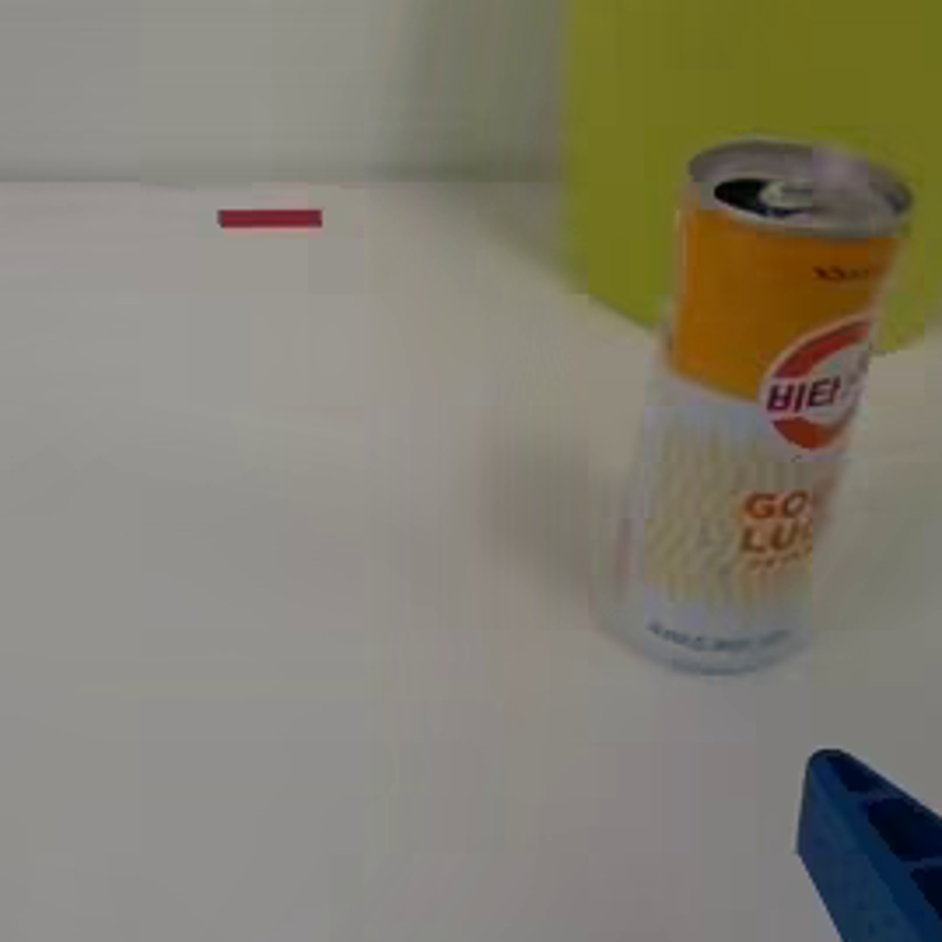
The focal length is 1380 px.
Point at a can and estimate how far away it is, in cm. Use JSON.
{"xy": [765, 348], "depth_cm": 31.6}
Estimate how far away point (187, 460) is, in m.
0.455
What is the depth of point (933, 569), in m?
0.413
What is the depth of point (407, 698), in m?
0.360
